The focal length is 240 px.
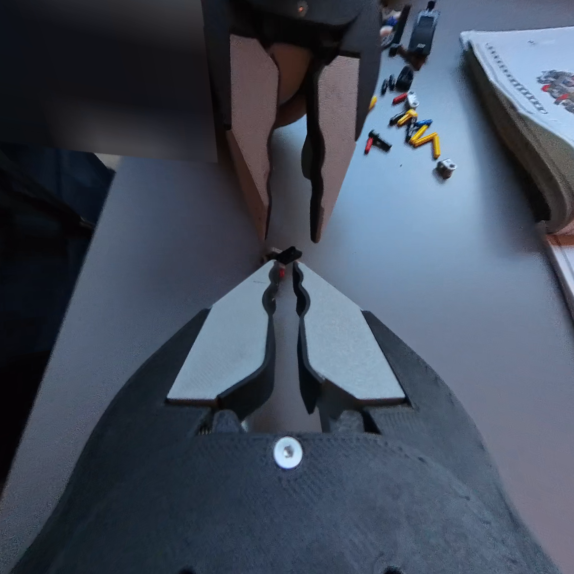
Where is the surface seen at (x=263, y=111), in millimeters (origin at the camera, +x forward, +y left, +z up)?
(130, 13, 95)

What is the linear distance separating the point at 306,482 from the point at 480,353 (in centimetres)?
16.8

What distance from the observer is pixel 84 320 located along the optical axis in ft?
0.606

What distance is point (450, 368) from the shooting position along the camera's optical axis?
0.514ft

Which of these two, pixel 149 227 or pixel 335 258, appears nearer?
pixel 335 258

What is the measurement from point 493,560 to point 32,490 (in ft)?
0.763

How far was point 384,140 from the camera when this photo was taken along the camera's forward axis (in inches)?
8.74

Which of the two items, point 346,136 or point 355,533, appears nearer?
point 355,533

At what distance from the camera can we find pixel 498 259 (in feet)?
0.592

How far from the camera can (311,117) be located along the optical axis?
5.67 inches

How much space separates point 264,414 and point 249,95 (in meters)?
0.185

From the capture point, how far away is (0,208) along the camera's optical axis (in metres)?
0.172

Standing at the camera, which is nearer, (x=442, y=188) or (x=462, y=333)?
(x=462, y=333)

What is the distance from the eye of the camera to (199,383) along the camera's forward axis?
0.221 ft

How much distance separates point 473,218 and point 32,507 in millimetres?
360

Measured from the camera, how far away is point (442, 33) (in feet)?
0.922

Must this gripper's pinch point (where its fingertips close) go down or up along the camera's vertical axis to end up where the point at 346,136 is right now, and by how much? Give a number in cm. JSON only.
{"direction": "up", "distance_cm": 7.6}

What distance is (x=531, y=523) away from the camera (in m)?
0.128

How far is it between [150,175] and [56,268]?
0.115 metres

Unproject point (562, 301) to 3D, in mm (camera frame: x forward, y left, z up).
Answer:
(167, -191, -10)

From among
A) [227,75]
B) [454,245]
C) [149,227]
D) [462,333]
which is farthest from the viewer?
[149,227]

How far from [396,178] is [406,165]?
0.058 ft

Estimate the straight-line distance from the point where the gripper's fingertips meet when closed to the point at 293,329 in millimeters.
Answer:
49

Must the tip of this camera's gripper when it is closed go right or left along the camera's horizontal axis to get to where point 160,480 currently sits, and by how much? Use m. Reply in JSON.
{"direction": "left", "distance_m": 0.023}

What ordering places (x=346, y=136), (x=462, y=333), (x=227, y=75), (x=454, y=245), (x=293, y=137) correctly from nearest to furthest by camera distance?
1. (x=227, y=75)
2. (x=346, y=136)
3. (x=462, y=333)
4. (x=454, y=245)
5. (x=293, y=137)

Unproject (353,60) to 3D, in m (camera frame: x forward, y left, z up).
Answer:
(0.133, -0.037, 0.125)

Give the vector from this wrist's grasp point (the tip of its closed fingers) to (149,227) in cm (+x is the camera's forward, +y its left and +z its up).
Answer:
(5.9, 12.0, 3.8)
